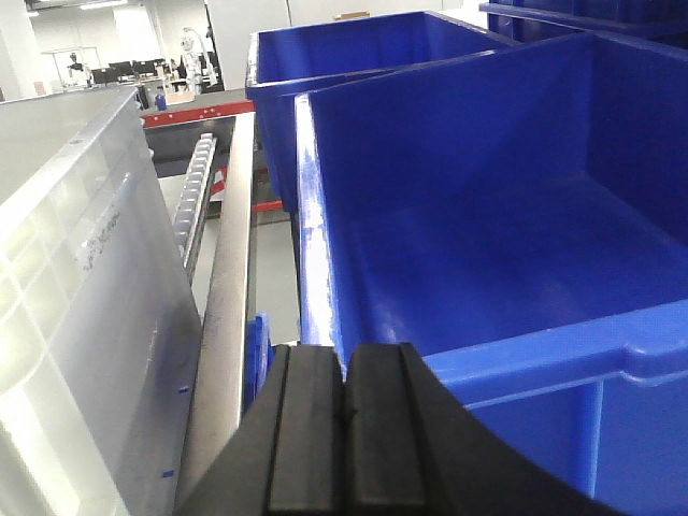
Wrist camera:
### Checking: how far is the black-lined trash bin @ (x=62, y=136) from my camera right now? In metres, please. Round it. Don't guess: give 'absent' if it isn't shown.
absent

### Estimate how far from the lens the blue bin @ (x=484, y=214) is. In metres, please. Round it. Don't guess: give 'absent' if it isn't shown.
Approximately 0.61 m.

